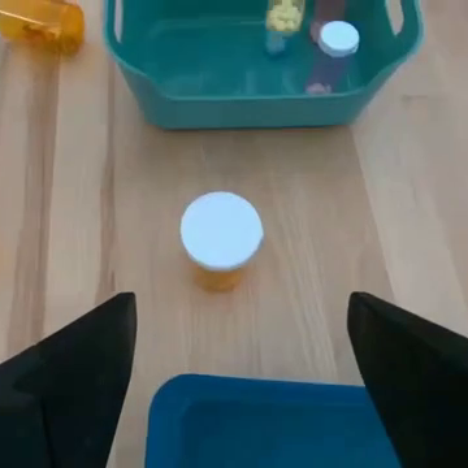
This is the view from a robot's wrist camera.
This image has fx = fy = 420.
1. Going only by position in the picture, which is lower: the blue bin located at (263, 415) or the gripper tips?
the blue bin located at (263, 415)
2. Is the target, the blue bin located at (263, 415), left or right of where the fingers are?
right
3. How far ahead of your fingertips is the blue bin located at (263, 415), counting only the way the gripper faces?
104 millimetres
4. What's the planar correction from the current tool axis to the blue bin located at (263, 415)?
right: 27 millimetres and down: 135 millimetres
